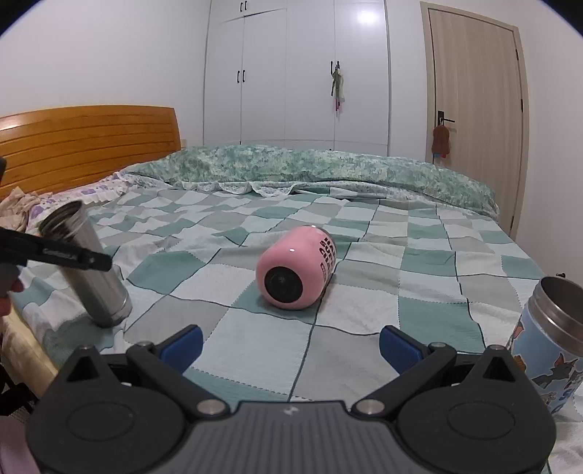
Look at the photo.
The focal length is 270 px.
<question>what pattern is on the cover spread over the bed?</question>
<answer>It has a patchwork of green and pale checks.</answer>
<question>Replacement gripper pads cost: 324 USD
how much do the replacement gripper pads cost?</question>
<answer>324 USD</answer>
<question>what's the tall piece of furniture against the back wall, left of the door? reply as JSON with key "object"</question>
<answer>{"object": "white wardrobe"}</answer>
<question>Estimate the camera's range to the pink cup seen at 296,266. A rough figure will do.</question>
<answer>0.3 metres</answer>
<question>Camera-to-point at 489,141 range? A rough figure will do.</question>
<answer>1.5 metres</answer>
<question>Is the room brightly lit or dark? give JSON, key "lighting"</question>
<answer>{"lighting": "brightly lit"}</answer>
